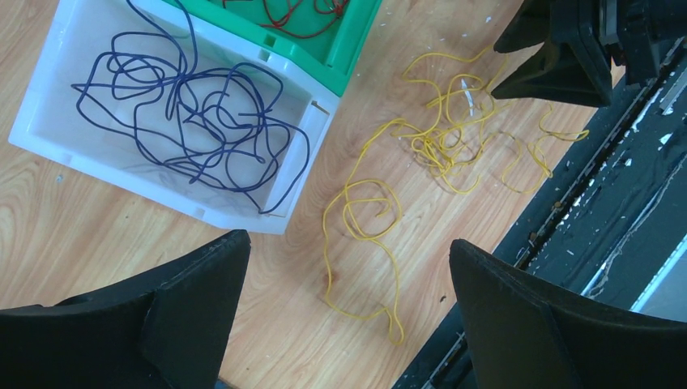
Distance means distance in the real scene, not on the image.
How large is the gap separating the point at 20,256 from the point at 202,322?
307 mm

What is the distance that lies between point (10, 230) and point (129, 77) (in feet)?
0.584

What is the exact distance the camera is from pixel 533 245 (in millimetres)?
348

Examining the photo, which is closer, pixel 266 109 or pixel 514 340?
pixel 514 340

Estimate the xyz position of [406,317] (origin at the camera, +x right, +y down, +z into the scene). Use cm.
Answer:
(5.4, 11.4, 33.6)

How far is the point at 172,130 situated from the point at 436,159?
0.229 m

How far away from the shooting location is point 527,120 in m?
0.327

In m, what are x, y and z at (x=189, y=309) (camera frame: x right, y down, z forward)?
(-0.044, 0.031, 0.096)

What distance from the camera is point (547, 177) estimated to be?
33.4 centimetres

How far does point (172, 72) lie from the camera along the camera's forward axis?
0.260m

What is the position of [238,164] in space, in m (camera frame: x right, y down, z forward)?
(-0.096, -0.029, 0.300)

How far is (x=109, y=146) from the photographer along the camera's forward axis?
0.251 meters

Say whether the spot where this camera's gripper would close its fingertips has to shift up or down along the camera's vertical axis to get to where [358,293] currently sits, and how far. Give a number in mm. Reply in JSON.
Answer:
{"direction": "down", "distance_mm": 71}

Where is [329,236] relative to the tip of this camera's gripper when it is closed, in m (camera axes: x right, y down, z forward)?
(-0.018, 0.016, 0.171)

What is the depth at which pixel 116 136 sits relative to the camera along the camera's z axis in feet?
0.856

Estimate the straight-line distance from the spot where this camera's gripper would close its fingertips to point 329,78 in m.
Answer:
0.153

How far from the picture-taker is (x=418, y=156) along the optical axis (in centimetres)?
32.0

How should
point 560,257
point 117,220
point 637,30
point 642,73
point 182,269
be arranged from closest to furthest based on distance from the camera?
point 182,269 → point 637,30 → point 642,73 → point 117,220 → point 560,257

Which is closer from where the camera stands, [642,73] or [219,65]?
[642,73]

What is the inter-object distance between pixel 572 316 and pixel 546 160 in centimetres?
30.7

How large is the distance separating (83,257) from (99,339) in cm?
30.6

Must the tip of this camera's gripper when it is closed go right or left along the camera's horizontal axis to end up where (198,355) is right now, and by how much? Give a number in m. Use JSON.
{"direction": "left", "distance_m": 0.044}

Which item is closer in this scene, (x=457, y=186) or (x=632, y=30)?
(x=632, y=30)

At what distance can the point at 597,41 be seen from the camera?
173 millimetres

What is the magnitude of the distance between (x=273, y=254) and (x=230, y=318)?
18.9cm

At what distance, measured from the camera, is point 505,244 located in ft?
1.129

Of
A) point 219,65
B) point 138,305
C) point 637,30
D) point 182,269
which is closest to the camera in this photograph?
point 138,305
